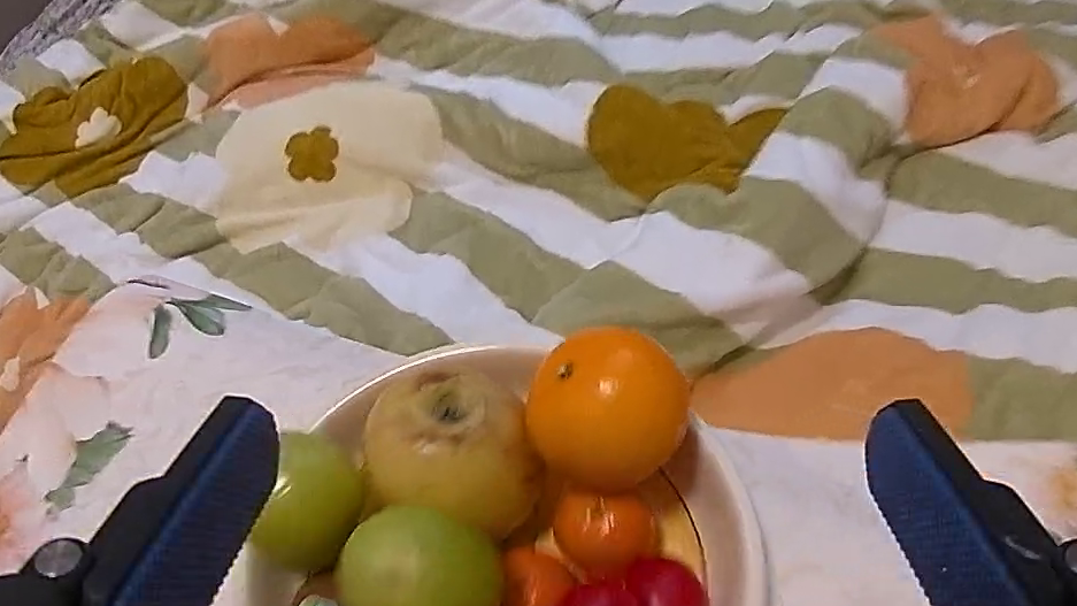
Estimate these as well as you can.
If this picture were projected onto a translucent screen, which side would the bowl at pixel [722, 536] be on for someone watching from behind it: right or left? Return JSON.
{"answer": "left"}
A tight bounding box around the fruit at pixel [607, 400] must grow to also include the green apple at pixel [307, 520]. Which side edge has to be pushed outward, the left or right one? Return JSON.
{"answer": "left"}
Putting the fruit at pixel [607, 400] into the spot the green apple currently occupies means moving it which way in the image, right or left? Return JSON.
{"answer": "left"}
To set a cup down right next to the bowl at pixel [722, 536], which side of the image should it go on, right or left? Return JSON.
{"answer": "right"}
